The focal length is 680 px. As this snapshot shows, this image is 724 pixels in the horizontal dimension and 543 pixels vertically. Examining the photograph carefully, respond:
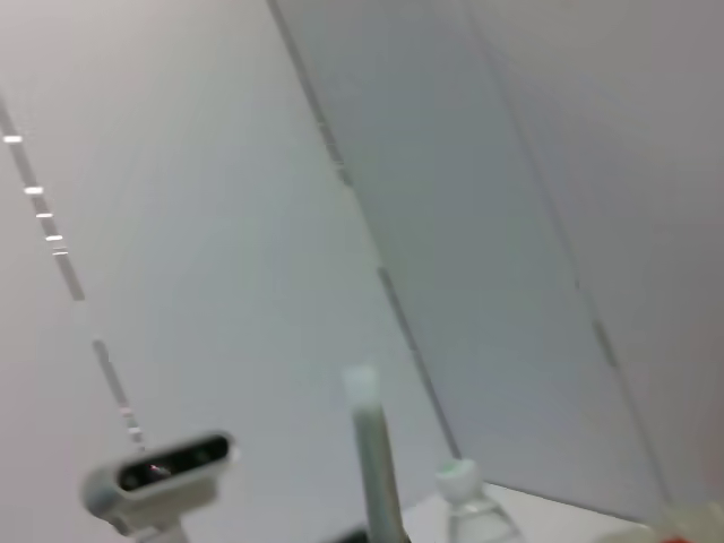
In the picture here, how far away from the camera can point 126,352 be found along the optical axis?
35.02 inches

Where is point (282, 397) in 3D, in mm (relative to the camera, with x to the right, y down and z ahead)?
(-122, 175, 958)

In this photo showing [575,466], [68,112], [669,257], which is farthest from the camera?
[68,112]

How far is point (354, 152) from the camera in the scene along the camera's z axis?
0.962 metres

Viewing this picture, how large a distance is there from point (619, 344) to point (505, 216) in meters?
0.172

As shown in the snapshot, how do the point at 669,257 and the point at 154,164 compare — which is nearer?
the point at 669,257

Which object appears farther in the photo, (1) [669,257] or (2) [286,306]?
(2) [286,306]

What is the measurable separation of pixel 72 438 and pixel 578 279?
63.4cm

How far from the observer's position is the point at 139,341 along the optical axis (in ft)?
2.942

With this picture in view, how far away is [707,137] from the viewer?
485 mm

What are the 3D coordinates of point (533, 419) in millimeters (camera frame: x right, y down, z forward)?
(193, 173, 813)

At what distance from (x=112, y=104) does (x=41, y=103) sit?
3.35 inches

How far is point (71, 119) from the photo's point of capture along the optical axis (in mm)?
895

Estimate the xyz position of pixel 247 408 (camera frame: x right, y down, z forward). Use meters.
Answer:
(-0.167, 0.186, 0.939)

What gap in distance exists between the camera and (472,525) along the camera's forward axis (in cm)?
50.5

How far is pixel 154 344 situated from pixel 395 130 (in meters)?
0.418

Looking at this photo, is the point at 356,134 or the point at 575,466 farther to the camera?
the point at 356,134

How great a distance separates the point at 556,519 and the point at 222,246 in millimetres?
548

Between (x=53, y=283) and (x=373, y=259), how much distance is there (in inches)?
17.11

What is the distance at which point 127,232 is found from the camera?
35.63 inches

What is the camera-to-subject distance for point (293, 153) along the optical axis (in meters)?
1.002

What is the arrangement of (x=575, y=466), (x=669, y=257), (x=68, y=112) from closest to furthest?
(x=669, y=257) < (x=575, y=466) < (x=68, y=112)

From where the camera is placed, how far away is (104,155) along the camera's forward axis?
2.968ft
